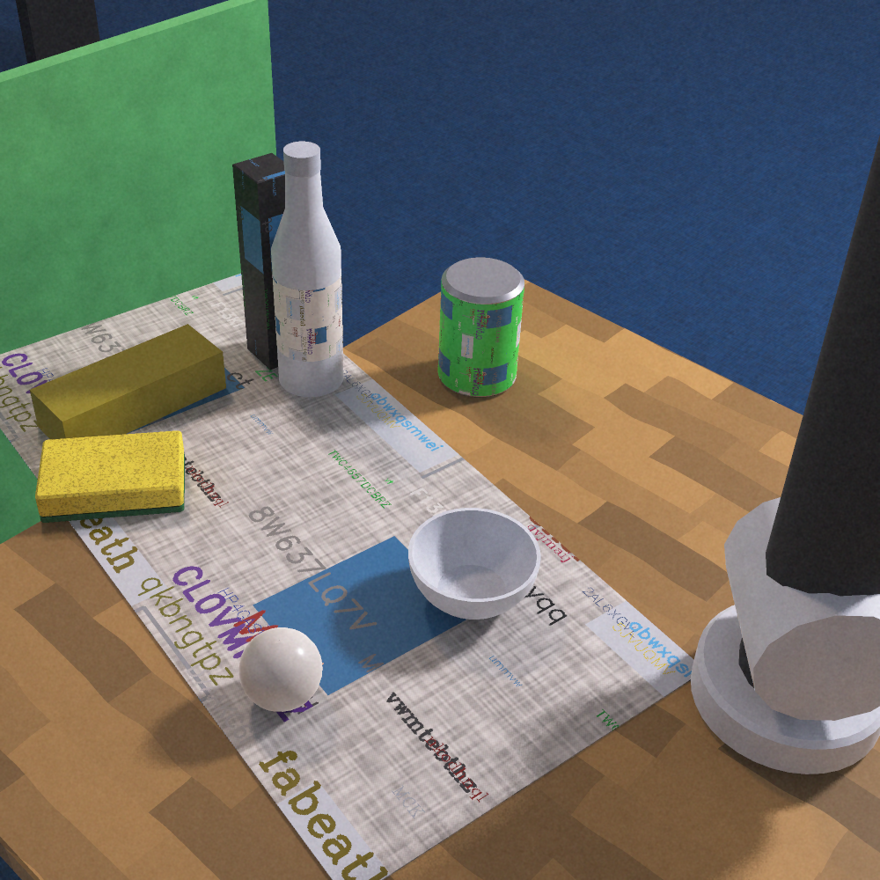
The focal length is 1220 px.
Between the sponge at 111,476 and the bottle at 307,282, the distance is 23 cm.
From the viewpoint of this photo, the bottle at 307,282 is 104 cm away.
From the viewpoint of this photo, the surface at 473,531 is 95 cm away.
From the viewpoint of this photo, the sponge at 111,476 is 98 cm away.
